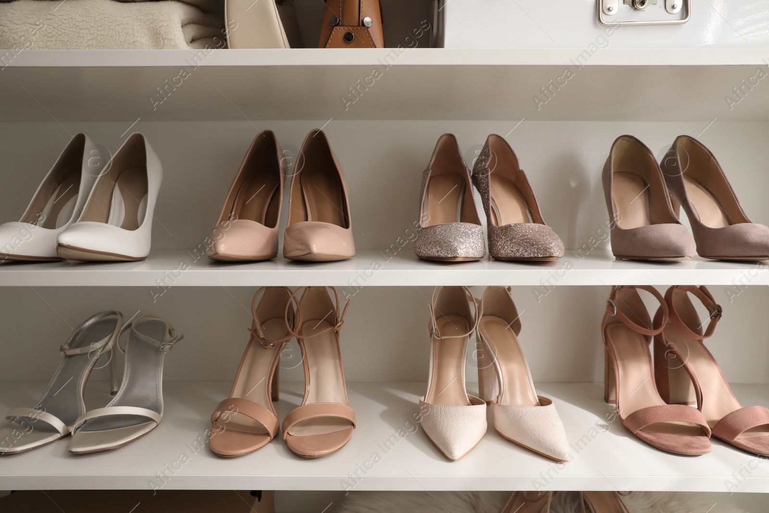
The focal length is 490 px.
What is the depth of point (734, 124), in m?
0.603
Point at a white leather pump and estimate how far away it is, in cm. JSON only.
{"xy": [117, 207], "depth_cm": 56.4}
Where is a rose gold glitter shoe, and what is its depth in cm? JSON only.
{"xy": [448, 207], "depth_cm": 59.3}
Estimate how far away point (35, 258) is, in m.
0.472
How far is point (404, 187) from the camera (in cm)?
60.9
